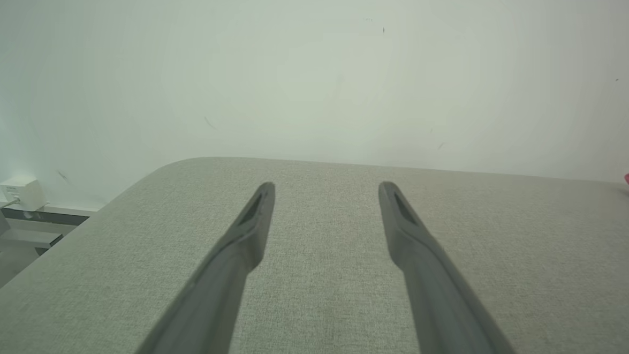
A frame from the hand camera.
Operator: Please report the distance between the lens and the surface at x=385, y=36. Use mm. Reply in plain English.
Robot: From the lens, the surface at x=385, y=36 is about 552 mm away.
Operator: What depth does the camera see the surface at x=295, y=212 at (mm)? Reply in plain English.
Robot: The surface at x=295, y=212 is at a depth of 334 mm.
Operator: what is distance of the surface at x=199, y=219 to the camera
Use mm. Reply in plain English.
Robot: From where the picture was taken, the surface at x=199, y=219 is about 326 mm away.
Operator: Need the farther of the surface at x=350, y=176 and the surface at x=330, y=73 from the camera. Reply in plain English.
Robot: Between the surface at x=350, y=176 and the surface at x=330, y=73, the one lying at greater depth is the surface at x=330, y=73.
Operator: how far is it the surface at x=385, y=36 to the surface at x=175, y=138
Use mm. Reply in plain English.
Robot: The 3D distance between the surface at x=385, y=36 and the surface at x=175, y=138 comes to 564 mm.
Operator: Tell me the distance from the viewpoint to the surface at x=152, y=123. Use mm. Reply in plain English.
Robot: The camera is separated from the surface at x=152, y=123 by 667 mm.
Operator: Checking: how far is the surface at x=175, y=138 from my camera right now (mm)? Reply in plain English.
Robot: In this image, the depth of the surface at x=175, y=138 is roughly 679 mm.
